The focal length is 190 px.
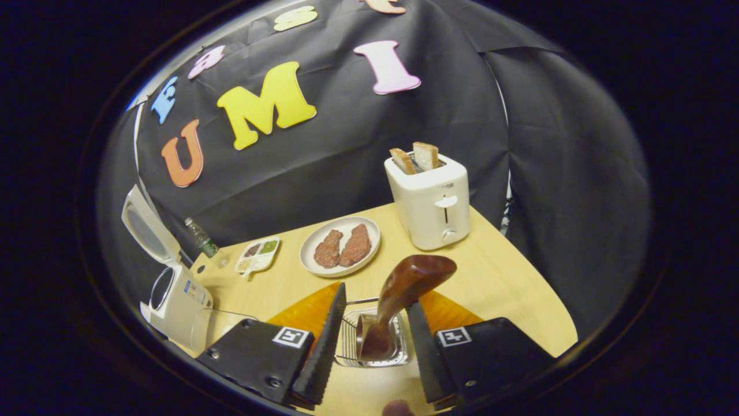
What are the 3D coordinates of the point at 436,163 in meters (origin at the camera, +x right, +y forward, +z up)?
(0.126, 0.336, 0.107)

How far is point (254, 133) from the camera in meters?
0.522

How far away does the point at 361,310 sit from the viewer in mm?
263

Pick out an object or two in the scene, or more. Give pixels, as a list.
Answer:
- wire-mesh chopstick holder (348, 340)

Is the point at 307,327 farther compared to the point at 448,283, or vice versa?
the point at 448,283

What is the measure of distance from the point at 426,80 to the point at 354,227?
641mm

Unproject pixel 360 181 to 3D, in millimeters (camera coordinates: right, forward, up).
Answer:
(-39, 655, 122)

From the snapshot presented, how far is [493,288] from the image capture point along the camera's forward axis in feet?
0.718

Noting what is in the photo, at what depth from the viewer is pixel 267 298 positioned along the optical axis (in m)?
0.328

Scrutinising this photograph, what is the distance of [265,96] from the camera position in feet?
1.498

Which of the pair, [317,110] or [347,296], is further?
[317,110]

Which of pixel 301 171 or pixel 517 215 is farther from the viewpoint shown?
pixel 517 215

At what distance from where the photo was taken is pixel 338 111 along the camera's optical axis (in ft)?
1.744

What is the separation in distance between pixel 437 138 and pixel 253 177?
70.4 centimetres

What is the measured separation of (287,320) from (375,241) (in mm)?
331

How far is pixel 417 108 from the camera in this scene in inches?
21.46

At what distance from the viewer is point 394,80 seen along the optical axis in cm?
48.8

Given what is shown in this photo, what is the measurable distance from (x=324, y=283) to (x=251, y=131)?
0.632 meters
